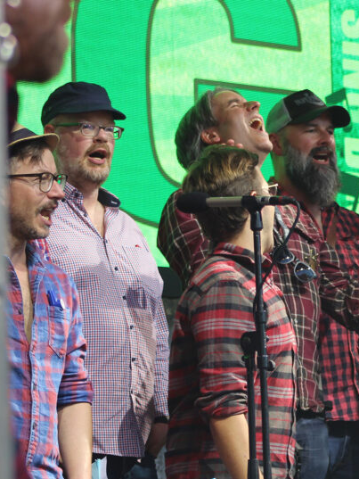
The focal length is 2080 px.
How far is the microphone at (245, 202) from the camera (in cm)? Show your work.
Edge pixels: (176, 203), (297, 203)
Actual size across the view ≈ 35.4 cm
Apparent size = 297 - 176 = 121 px
Distance = focal length · actual size / apparent size = 2080 · 35.4 / 121 = 608.5 cm
